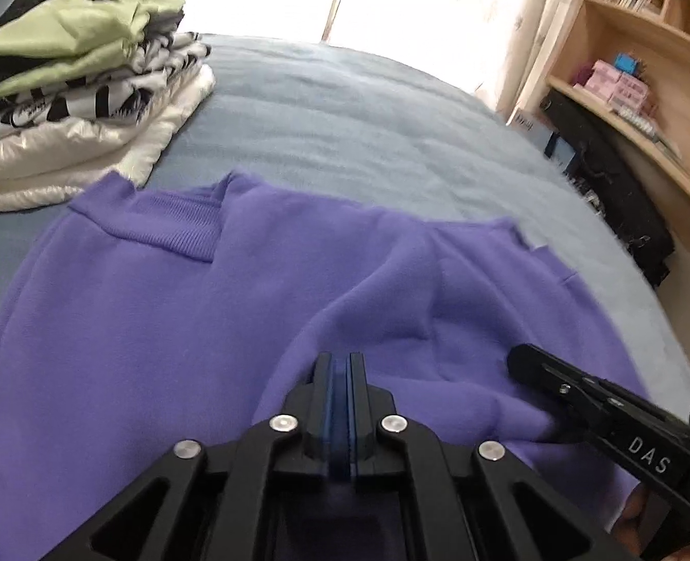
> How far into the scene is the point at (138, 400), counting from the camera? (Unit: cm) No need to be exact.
10 centimetres
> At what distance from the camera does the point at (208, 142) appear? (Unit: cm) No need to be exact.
32 centimetres
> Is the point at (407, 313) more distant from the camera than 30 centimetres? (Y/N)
N
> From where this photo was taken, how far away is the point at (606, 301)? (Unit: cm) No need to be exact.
35 centimetres
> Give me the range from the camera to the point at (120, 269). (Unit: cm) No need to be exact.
13 centimetres
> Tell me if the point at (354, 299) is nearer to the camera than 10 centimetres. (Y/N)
N
